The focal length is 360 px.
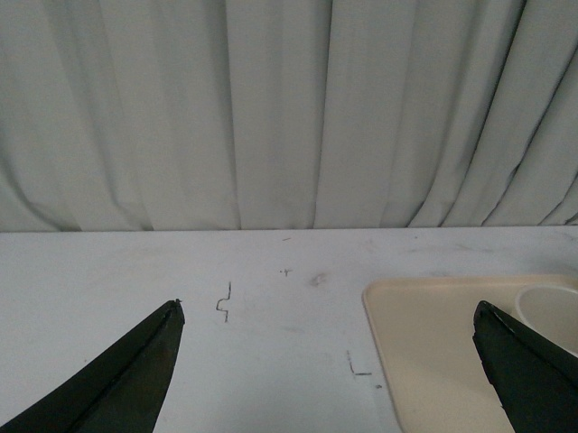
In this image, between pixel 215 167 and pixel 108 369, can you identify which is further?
pixel 215 167

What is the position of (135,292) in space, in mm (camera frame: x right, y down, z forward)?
(-199, 93, 468)

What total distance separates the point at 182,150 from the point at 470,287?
43.0 centimetres

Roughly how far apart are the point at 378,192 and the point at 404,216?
7.9 cm

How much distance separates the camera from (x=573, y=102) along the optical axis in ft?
1.54

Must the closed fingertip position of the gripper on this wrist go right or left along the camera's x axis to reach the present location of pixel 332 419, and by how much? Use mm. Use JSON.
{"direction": "right", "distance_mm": 31}

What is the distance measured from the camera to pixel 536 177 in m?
0.54

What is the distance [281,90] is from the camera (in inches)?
17.46

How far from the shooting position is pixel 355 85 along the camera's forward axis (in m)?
0.44

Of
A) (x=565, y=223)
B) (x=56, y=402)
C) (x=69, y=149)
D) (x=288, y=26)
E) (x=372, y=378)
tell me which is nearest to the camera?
(x=56, y=402)

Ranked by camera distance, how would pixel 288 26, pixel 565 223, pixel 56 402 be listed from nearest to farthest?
pixel 56 402, pixel 288 26, pixel 565 223

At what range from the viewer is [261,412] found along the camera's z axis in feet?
1.08

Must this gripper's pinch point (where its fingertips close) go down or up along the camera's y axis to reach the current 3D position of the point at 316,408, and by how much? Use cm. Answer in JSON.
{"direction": "down", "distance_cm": 15.1}

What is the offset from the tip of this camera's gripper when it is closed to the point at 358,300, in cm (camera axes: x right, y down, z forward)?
(7.9, 7.9, 35.7)

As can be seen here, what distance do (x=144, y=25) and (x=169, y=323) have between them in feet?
1.35

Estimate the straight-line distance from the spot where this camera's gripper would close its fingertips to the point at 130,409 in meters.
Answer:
0.05

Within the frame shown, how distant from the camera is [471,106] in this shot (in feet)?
1.55

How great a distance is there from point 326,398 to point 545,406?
0.30 meters

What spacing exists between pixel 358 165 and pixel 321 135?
0.237 feet

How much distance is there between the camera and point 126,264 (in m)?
0.52

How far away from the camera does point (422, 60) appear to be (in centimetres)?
44.3

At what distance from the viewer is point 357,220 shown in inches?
23.18

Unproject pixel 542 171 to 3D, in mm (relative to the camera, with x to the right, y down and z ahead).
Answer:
(378, -75, 532)

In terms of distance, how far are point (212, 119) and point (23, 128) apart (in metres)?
0.25

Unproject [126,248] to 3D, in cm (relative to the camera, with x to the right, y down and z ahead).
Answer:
(-25.0, 4.1, 55.6)

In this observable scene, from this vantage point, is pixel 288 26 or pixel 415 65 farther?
pixel 415 65

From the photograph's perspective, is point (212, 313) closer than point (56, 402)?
No
